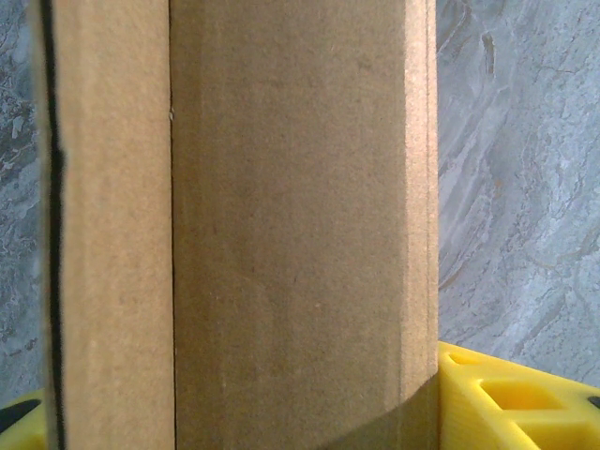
[request] Is the brown cardboard box near (x=291, y=187) set back farther from the camera than pixel (x=560, y=185)?
a. No
b. Yes
[reply] a
[request] Is pixel (x=361, y=101) set back farther from the camera than pixel (x=23, y=75)?
a. No
b. Yes
[reply] a
[request] Is pixel (x=312, y=154) set back farther from the camera than pixel (x=465, y=315)?
a. Yes
b. No
[reply] b
[request] Is pixel (x=6, y=335) set back farther from the camera than pixel (x=489, y=235)?
a. No
b. Yes
[reply] b
[request] Pixel (x=361, y=101) from the brown cardboard box near (x=291, y=187), distance? Report lengths in millimeters.
[reply] 19 mm
